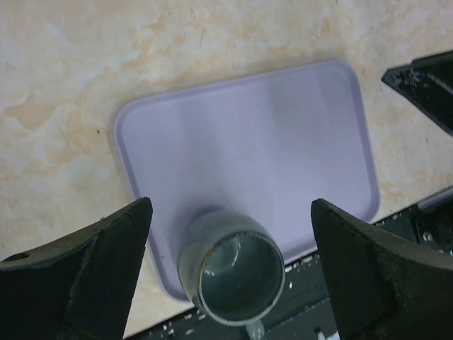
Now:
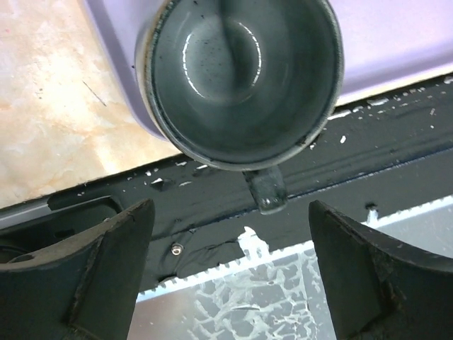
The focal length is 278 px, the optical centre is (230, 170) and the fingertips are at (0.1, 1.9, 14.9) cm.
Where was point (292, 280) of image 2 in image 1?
out of view
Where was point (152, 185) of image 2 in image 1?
[167, 336]
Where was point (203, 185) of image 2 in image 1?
[202, 332]
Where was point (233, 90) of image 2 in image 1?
[223, 266]
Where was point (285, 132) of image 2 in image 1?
[259, 296]
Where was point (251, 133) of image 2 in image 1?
[237, 294]
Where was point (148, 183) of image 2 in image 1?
[164, 335]
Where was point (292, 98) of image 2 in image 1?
[259, 272]
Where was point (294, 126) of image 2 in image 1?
[264, 292]
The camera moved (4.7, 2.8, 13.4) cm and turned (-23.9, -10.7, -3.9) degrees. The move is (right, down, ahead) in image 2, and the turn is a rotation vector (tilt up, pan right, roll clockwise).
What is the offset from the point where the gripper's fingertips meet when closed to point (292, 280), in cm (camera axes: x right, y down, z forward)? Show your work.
Same point in image 1: out of view, so can't triangulate
Estimated depth ~ 28.4 cm
Right of the camera ~ 6.5 cm
Down from the camera ~ 11.3 cm
From the fingertips = (right, down, depth) - fingertips = (6.5, 11.3, 28.4) - (0.1, 1.9, 14.9) = (6.4, 9.4, 13.5) cm
If I closed now, would that point be between the fingertips? no
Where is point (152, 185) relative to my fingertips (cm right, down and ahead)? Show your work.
Same point in image 1: (167, 336)
Lens distortion: small
Without the rotation = (167, 336) rotated by (23.9, 10.7, 3.9) degrees = (220, 199)
Disparity in x = 220 - 152 = 68 px
Pixels from centre = 220 - 230 = -10 px
Depth = (focal length * move right - pixels from centre * move ahead) / disparity = (278 * 4.7 - (-10) * 13.4) / 68 = (1306.6 - (-134)) / 68 = 1440.6 / 68 = 21.2 cm
Right of the camera = (x - centre x) * depth / focal length = (152 - 230) * 21.2 / 278 = -5.9 cm
Down from the camera = (y - centre y) * depth / focal length = (185 - 170) * 21.2 / 278 = 1.1 cm
From the fingertips = (right, down, depth) - fingertips = (-5.9, 1.1, 21.2) - (0.1, 1.9, 14.9) = (-6.0, -0.8, 6.3) cm
If I closed now, would that point be between the fingertips? no
